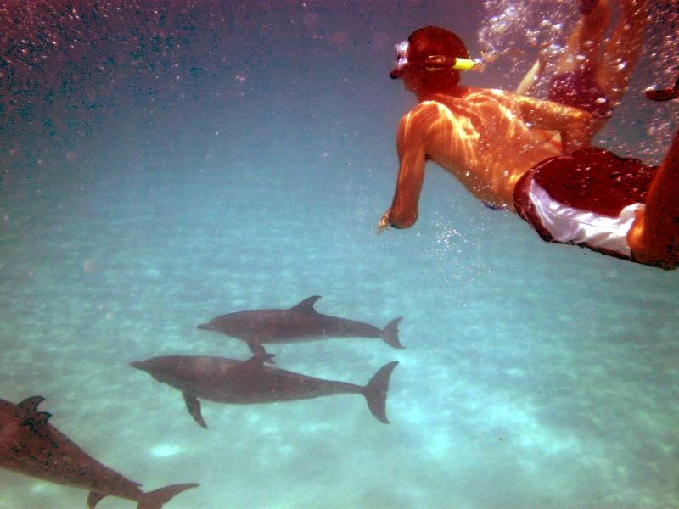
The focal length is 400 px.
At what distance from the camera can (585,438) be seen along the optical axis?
7.31m

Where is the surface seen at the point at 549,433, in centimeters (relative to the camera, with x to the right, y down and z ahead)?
(395, 337, 742)

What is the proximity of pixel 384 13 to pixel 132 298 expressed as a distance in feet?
107

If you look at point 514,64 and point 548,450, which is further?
point 514,64

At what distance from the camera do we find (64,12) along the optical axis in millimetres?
36344

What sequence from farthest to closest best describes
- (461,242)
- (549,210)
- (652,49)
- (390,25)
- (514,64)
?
(514,64) > (390,25) > (652,49) > (461,242) > (549,210)

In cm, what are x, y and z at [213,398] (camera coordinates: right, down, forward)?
(-225, 256, 704)

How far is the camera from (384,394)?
24.4 feet

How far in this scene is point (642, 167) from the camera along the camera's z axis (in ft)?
7.13

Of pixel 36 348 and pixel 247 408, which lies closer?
pixel 247 408

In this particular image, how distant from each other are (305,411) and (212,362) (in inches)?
86.6

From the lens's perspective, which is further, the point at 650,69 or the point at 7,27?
the point at 7,27

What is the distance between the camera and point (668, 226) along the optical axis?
66.0 inches

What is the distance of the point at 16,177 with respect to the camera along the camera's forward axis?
41.8 metres

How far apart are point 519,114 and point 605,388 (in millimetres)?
7748

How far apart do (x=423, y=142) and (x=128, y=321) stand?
35.2ft

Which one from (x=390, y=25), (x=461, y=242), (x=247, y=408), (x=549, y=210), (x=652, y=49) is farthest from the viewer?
(x=390, y=25)

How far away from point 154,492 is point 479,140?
20.2ft

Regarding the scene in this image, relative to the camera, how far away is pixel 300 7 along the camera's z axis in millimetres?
34344

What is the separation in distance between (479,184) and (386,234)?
51.6 feet

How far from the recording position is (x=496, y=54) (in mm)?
4359

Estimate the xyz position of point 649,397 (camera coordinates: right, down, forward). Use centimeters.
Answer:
(645, 297, 821)

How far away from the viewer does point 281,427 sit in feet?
25.1
